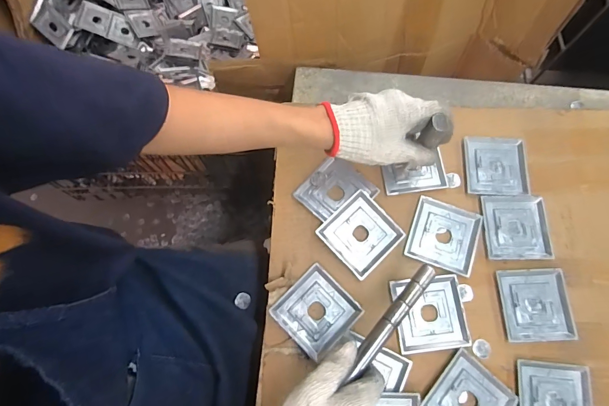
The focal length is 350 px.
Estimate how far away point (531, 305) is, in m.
0.468
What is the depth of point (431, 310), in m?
0.456
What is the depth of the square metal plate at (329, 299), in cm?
46.2
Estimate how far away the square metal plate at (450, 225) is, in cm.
49.0
